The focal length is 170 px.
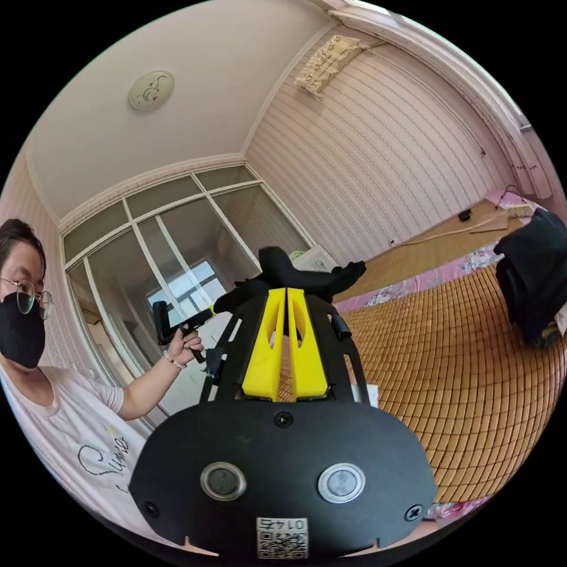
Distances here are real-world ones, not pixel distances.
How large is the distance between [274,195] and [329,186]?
2.894 ft

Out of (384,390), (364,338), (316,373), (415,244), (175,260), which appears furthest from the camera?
(175,260)

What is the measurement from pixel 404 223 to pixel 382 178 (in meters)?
0.463

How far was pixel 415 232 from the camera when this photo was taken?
1.166 m

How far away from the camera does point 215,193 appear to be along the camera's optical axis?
5.990 ft

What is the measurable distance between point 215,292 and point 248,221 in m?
1.026

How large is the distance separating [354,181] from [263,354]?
183.6 cm

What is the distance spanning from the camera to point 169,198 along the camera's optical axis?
151.3cm

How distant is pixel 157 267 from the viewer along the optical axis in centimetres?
133.8

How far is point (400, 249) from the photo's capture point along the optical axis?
117.9 centimetres

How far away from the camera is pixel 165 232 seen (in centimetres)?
145.2

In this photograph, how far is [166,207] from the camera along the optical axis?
4.770 ft

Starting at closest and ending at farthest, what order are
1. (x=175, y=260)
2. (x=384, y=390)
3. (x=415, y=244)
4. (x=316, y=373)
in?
(x=316, y=373) → (x=384, y=390) → (x=415, y=244) → (x=175, y=260)

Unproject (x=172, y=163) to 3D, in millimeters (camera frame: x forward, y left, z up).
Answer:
(1465, 1436, 1625)

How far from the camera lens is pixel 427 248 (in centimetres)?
84.1

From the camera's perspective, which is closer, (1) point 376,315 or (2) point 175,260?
(1) point 376,315

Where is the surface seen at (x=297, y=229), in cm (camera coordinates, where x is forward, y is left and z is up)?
(210.4, -18.7, 79.9)

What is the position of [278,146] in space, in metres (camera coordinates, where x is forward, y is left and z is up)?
(1.679, 0.069, 1.851)

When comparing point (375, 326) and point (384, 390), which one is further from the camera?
point (375, 326)

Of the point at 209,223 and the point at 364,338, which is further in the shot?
the point at 209,223

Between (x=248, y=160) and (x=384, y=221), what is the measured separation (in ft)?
7.186

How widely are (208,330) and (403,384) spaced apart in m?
1.300

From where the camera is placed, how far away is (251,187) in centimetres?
215.7
